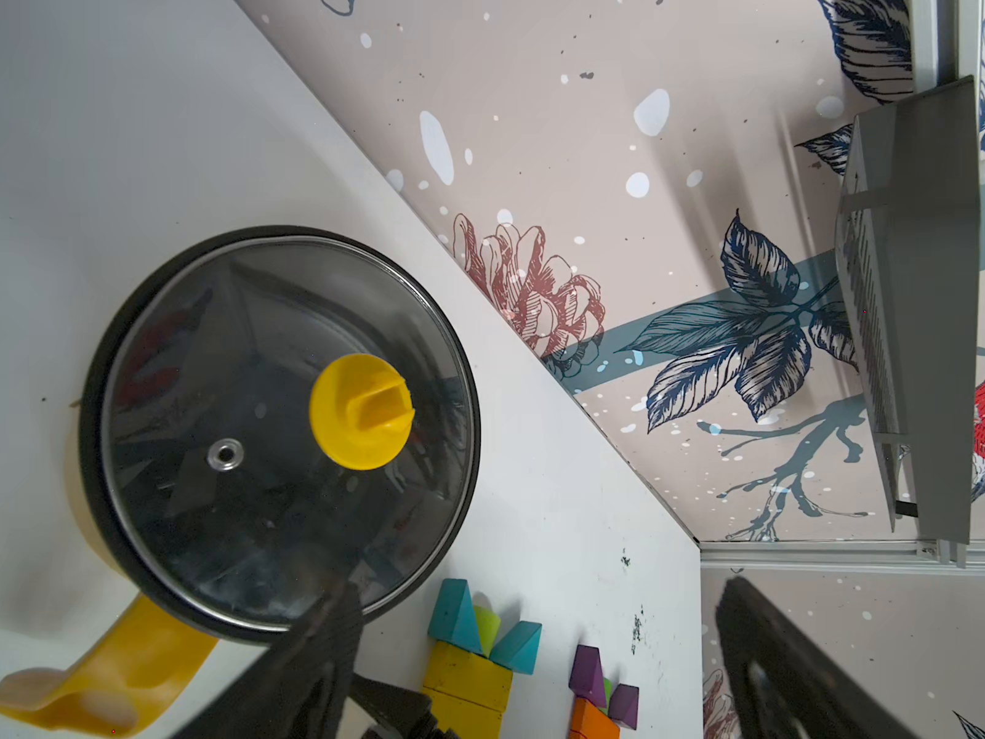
How far in the gripper's pointing direction does the dark lid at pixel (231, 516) lie beyond the fingertips?
(A) 67 mm (B) 46 mm (C) 32 mm
Answer: B
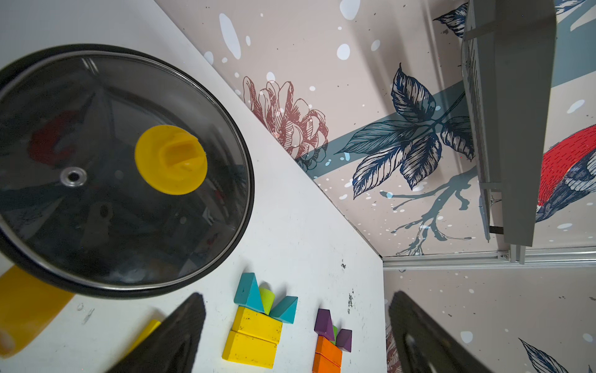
How far in the gripper's pointing direction does the dark lid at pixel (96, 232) lie beyond the fingertips?
(A) 19 mm (B) 32 mm
Answer: B
